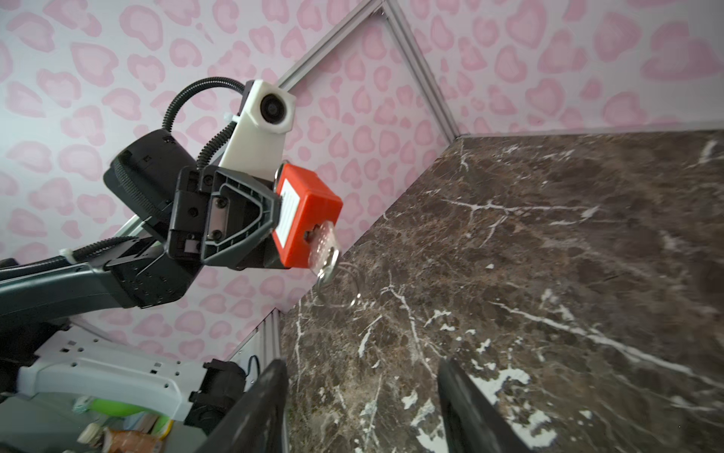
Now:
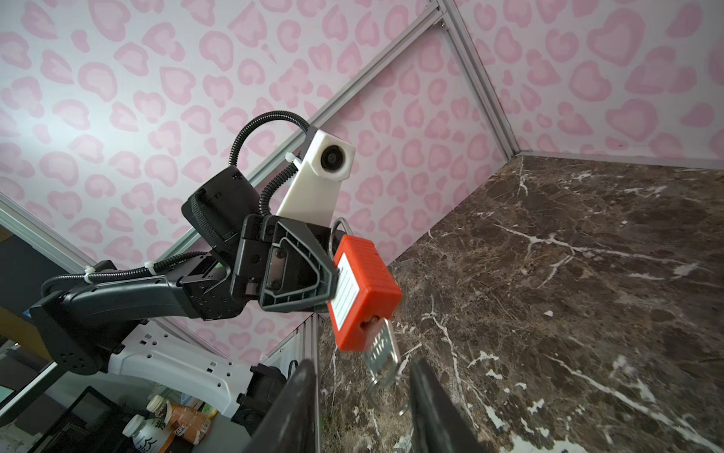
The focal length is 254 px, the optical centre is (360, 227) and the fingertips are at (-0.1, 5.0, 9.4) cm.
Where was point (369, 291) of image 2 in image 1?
[309, 196]
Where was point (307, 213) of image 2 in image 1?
[251, 169]
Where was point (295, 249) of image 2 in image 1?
[236, 192]
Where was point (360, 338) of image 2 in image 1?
[304, 250]
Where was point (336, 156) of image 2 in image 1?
[277, 107]
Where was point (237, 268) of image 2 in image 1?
[172, 222]
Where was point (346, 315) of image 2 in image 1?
[289, 229]
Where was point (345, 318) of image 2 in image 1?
[288, 232]
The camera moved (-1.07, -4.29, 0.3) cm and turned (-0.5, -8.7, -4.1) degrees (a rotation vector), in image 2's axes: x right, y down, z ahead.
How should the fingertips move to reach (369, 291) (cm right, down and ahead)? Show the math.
Match in image 1: (309, 196)
Lens distortion: small
Corrected for the turn = (309, 196) rotated by (0.5, 8.7, 4.1) degrees = (351, 192)
Disparity in y = 192 - 291 = -99 px
Pixels from centre = 192 - 227 = -35 px
Depth = (focal length * move down - pixels from centre * move ahead) / disparity = (254 * (-4.29) - (-35) * 0.3) / (-99) = (-1089.66 - (-10.5)) / (-99) = -1079.16 / (-99) = 10.9 cm
Right of the camera = (x - centre x) * depth / focal length = (369 - 360) * 10.9 / 254 = 0.4 cm
Down from the camera = (y - centre y) * depth / focal length = (291 - 227) * 10.9 / 254 = 2.7 cm
From the fingertips = (right, down, depth) - fingertips = (0.4, 2.7, 10.9) - (-0.1, 5.0, 9.4) = (0.5, -2.3, 1.5) cm
Would closing now pinch that exact spot? no
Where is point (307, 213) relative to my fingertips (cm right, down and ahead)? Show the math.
Match in image 1: (251, 169)
Lens distortion: small
Corrected for the turn = (251, 169) rotated by (0.5, 8.7, 4.1) degrees = (298, 164)
Disparity in y = 164 - 213 = -49 px
Pixels from centre = 164 - 227 = -63 px
Depth = (focal length * move down - pixels from centre * move ahead) / disparity = (254 * (-4.29) - (-63) * 0.3) / (-49) = (-1089.66 - (-18.9)) / (-49) = -1070.76 / (-49) = 21.9 cm
Right of the camera = (x - centre x) * depth / focal length = (307 - 360) * 21.9 / 254 = -4.6 cm
Down from the camera = (y - centre y) * depth / focal length = (213 - 227) * 21.9 / 254 = -1.2 cm
From the fingertips = (right, down, depth) - fingertips = (-4.6, -1.2, 21.9) - (-0.1, 5.0, 9.4) = (-4.5, -6.2, 12.5) cm
Would closing now pinch that exact spot? no
